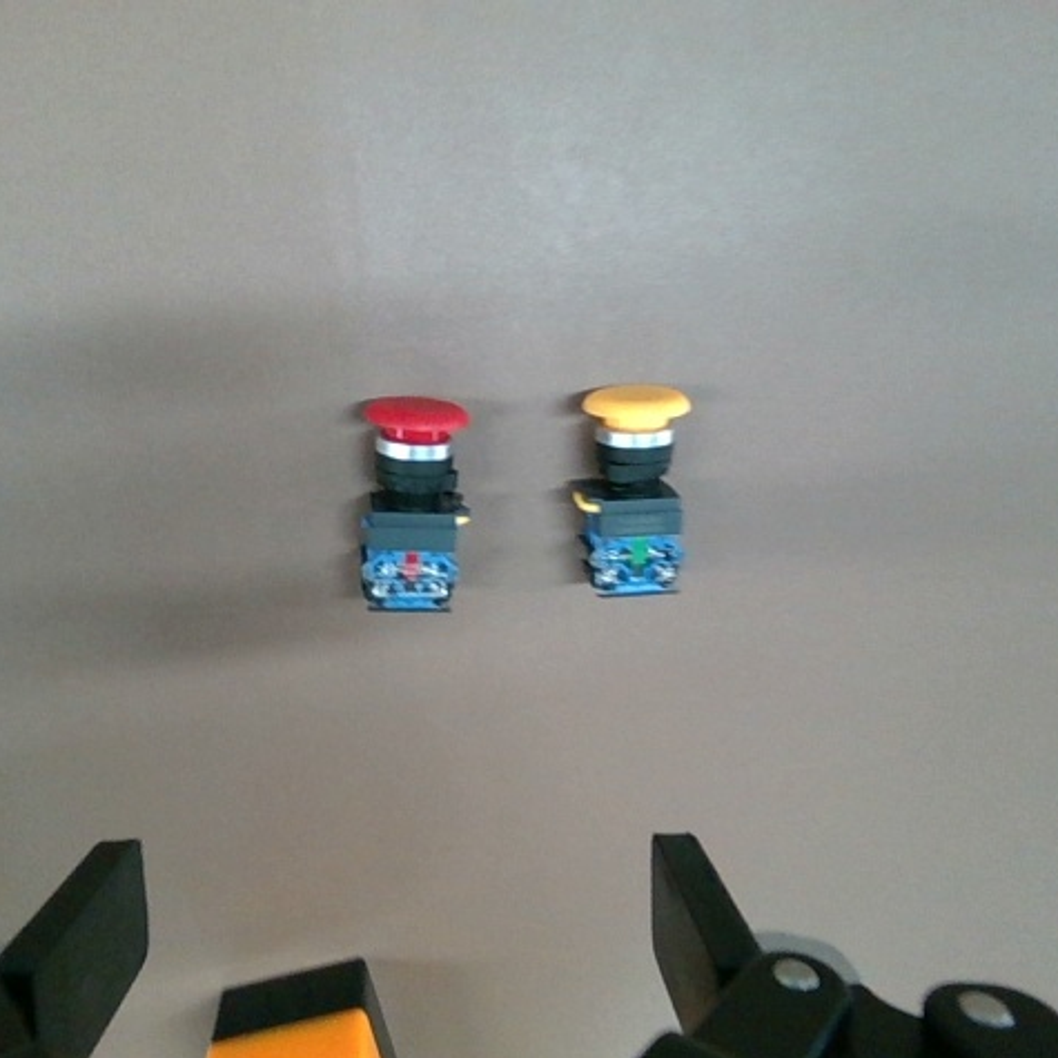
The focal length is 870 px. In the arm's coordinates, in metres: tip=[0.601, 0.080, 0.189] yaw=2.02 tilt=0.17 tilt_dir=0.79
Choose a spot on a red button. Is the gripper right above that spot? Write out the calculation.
Red button: pixel (413, 504)
Spot straight below the gripper: (394, 575)
Error right in the picture ≈ 0.008 m
Error up in the picture ≈ 0.025 m
Picture right, in the arm's axes = (cos(yaw), sin(yaw)) = (cos(2.02), sin(2.02)) = (-0.434, 0.901)
Picture up, in the arm's axes = (-sin(yaw), cos(yaw)) = (-0.901, -0.434)
Move = error right × picture right + error up × picture up = 0.008 × (-0.434, 0.901) + 0.025 × (-0.901, -0.434) = (-0.026, -0.004) m
Goal = tip + move = (0.601, 0.080) + (-0.026, -0.004) = (0.575, 0.076) m
Distance to move = √((-0.026)² + (-0.004)²) = 0.026 m
Lined up (within 0.02 m)? 0.026 ≥ 0.02, so no
